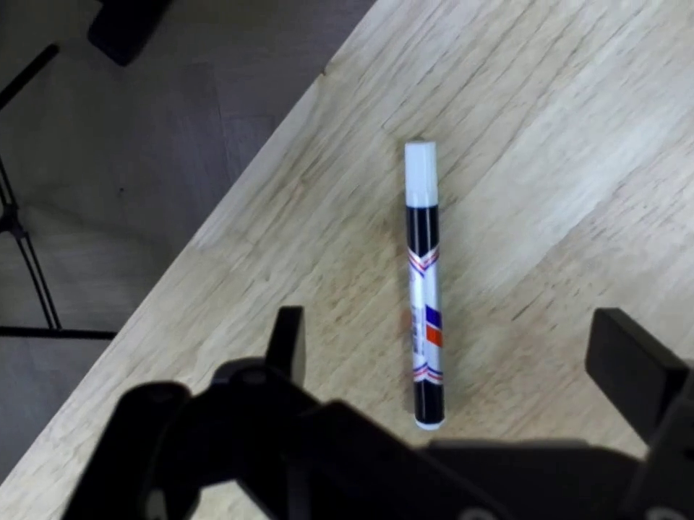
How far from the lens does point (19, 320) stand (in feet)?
3.420

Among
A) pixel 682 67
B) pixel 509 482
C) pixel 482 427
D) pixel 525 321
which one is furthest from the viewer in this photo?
pixel 482 427

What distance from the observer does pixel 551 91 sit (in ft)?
0.779

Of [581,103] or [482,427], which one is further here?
[482,427]

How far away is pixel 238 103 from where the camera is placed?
0.905 meters

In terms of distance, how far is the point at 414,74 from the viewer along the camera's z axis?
0.235 meters

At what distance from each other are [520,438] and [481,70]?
0.197 metres

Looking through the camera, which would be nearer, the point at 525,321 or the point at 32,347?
the point at 525,321

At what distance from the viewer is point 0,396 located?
3.618 ft

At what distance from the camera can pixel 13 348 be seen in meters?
1.066

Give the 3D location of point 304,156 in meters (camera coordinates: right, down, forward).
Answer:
(-0.020, -0.048, 0.246)

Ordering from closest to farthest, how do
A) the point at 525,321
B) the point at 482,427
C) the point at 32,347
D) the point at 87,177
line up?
the point at 525,321 → the point at 482,427 → the point at 87,177 → the point at 32,347

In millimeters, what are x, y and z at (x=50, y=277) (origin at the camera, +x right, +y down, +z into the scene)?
(-562, 34, 1013)

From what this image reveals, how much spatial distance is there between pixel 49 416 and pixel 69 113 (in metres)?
0.631

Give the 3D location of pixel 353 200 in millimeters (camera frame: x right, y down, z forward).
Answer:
(3, -28, 253)

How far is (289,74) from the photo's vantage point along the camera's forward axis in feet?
2.920

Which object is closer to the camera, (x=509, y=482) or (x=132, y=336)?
(x=509, y=482)

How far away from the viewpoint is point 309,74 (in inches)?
35.03

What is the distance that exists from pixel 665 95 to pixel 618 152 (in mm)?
31

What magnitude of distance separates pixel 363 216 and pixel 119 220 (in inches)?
32.86

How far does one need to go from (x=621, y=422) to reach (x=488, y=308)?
10.6 centimetres

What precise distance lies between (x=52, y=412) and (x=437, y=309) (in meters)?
1.118

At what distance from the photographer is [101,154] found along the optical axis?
3.069ft
